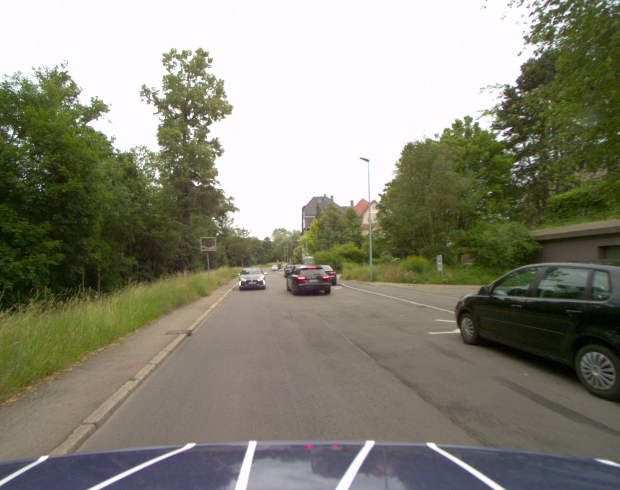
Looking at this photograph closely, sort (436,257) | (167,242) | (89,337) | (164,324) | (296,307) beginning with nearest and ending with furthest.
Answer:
(89,337) → (164,324) → (296,307) → (436,257) → (167,242)

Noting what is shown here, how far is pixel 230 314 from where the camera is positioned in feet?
38.2

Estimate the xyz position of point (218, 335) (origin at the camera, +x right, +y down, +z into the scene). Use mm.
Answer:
(-2273, 2216, 8118)

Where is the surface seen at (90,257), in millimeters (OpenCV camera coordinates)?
(-13178, 709, 19004)

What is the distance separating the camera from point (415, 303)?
43.0 ft

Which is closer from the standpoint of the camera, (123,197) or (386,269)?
(123,197)

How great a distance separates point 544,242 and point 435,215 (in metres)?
6.19

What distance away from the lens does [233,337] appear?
25.7 feet

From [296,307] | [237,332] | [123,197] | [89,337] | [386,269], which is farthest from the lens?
[386,269]

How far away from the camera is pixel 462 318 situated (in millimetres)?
6819

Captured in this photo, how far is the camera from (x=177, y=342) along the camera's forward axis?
7.02m

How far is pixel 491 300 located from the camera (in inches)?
235

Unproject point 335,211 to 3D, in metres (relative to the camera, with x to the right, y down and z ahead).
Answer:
(3.76, -5.45, 59.89)

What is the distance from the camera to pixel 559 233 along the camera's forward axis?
72.5 feet

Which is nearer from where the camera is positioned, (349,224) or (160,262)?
(160,262)

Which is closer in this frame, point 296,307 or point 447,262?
point 296,307

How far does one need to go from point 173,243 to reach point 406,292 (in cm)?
2915

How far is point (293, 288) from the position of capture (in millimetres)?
17557

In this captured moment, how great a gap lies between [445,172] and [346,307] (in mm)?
14162

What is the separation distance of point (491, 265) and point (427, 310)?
42.7 feet

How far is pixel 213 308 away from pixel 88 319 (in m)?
6.37

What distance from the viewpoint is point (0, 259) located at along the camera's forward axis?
41.8ft

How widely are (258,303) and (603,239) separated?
57.7 feet
